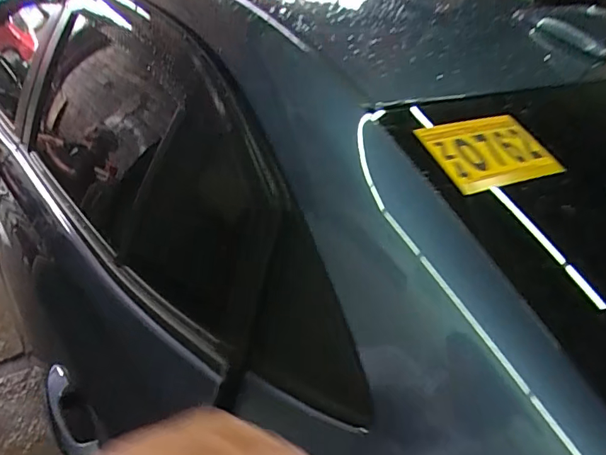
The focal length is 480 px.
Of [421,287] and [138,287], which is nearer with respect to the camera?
[138,287]

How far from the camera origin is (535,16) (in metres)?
0.864

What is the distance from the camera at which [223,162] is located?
756mm

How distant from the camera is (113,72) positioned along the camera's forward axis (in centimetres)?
176.7

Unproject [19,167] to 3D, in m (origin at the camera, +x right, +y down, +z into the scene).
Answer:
(-0.662, -0.139, 1.116)

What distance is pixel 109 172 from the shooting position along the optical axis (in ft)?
4.395

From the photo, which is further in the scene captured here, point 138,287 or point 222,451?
point 138,287

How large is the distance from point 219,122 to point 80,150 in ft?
3.212

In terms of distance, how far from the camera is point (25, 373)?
1767 mm

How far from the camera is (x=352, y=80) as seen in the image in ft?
1.913

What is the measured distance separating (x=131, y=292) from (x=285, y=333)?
44.9cm

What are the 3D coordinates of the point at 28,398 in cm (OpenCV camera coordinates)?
(-99.1, 61.8, 172.5)

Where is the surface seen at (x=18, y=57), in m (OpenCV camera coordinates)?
(-1.407, -0.840, 2.362)

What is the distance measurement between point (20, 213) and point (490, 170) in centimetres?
100.7

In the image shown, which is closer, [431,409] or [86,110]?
[431,409]

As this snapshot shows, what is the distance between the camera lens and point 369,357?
890mm

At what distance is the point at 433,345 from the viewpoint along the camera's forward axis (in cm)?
79.6

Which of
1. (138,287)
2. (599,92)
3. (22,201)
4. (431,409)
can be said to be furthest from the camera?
(22,201)

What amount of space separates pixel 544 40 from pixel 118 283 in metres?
0.885

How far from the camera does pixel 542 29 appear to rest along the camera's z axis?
896 millimetres

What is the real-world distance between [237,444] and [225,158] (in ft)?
1.764

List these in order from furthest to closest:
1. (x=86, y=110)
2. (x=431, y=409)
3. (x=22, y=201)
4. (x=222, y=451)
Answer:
(x=86, y=110), (x=22, y=201), (x=431, y=409), (x=222, y=451)

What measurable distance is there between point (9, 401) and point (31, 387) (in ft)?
0.258
